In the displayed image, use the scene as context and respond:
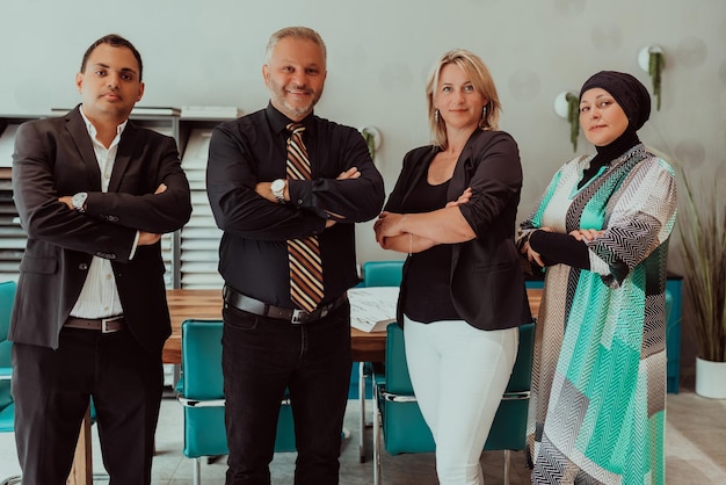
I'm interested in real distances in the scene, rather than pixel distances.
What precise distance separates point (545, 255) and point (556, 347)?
12.4 inches

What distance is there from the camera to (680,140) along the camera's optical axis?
15.6ft

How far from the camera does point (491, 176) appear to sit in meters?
2.09

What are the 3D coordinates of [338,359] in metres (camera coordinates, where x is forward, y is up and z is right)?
(2.13, -0.36, -0.08)

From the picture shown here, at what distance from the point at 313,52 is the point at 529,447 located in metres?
1.53

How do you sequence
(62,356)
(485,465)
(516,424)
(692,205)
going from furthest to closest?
1. (692,205)
2. (485,465)
3. (516,424)
4. (62,356)

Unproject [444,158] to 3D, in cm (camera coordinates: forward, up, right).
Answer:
(232, 29, 28)

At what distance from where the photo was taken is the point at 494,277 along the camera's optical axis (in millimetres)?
2088

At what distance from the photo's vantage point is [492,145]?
2152mm

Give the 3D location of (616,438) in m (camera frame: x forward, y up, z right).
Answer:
(2.13, -0.61, 0.79)

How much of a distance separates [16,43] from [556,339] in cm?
401

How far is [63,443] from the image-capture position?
2.01 m

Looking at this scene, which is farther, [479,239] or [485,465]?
[485,465]

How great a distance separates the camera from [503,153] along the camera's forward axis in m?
2.13

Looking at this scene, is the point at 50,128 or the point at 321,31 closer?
the point at 50,128

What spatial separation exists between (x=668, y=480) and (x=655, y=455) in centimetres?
114

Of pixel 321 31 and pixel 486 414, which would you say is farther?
pixel 321 31

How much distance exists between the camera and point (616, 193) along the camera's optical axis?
2.13 meters

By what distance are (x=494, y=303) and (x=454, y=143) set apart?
1.90 ft

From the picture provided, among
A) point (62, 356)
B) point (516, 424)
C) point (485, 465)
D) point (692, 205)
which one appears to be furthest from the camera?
point (692, 205)

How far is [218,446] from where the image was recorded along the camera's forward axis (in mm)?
2439

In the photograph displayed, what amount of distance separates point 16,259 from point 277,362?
9.38 ft

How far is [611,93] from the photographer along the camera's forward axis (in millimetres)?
2133
